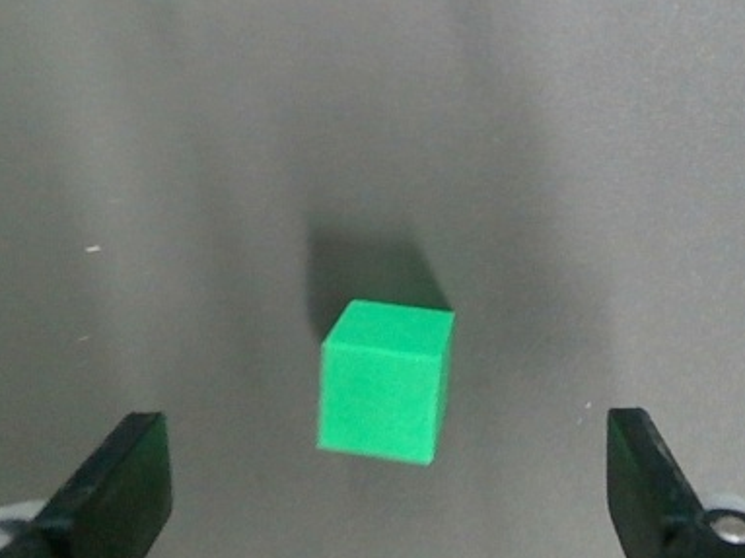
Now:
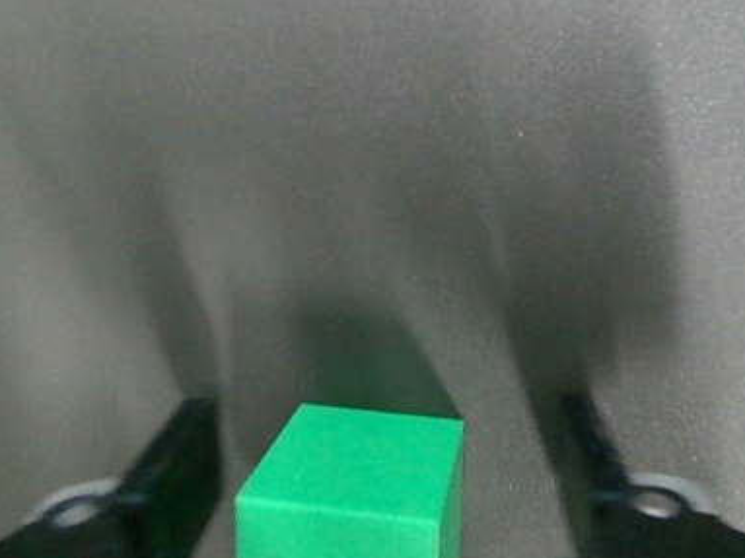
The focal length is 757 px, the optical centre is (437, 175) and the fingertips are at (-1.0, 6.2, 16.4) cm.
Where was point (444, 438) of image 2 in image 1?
[442, 320]
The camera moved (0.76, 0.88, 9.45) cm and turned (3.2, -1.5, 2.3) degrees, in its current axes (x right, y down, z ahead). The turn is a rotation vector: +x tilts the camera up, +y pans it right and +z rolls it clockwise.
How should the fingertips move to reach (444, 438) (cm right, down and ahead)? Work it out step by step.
Same point in image 1: (442, 320)
Lens distortion: small
With the camera's turn undone = (442, 320) rotated by (-3.2, 1.5, -2.3) degrees = (469, 364)
Disparity in y = 364 - 438 = -74 px
Pixels from centre = 364 - 175 = 189 px
Depth = (focal length * move down - pixels from centre * move ahead) / disparity = (757 * 0.88 - 189 * 9.45) / (-74) = (666.16 - 1786.05) / (-74) = -1119.89 / (-74) = 15.1 cm
Right of the camera = (x - centre x) * depth / focal length = (444 - 437) * 15.1 / 757 = 0.1 cm
Down from the camera = (y - centre y) * depth / focal length = (438 - 175) * 15.1 / 757 = 5.2 cm
Offset = (right, down, depth) - fingertips = (0.1, 5.2, 15.1) - (-1.0, 6.2, 16.4) = (1.1, -1.0, -1.3) cm
Between the fingers? maybe
